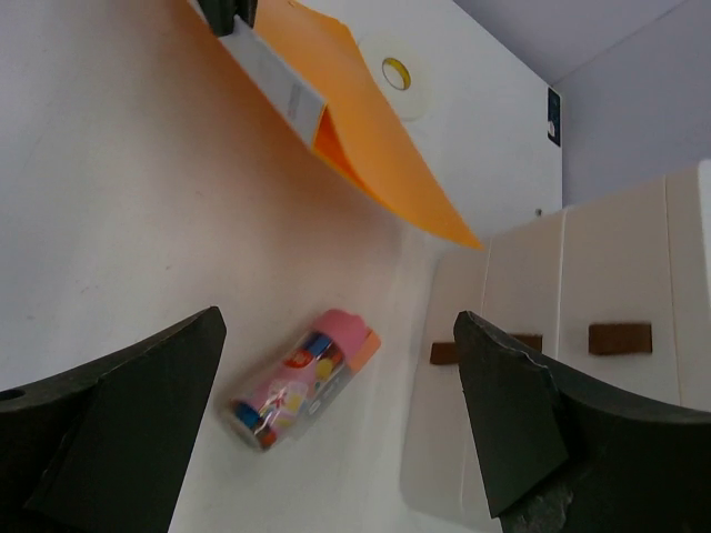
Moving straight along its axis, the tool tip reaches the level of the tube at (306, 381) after 59 millimeters.
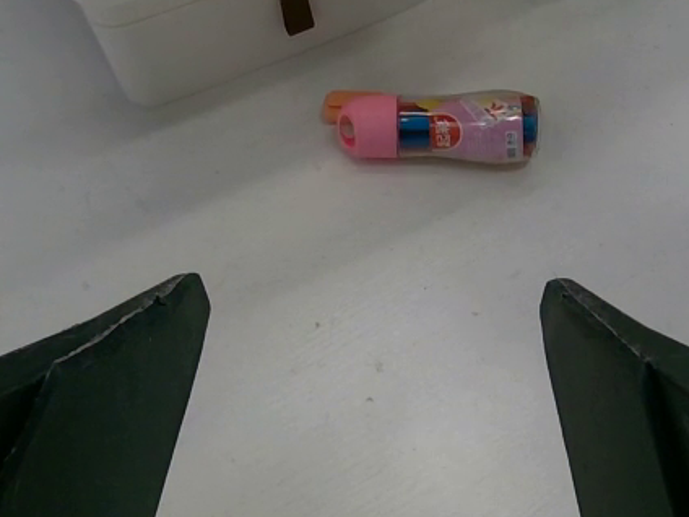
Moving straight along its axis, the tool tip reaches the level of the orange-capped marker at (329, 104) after 269 millimeters.
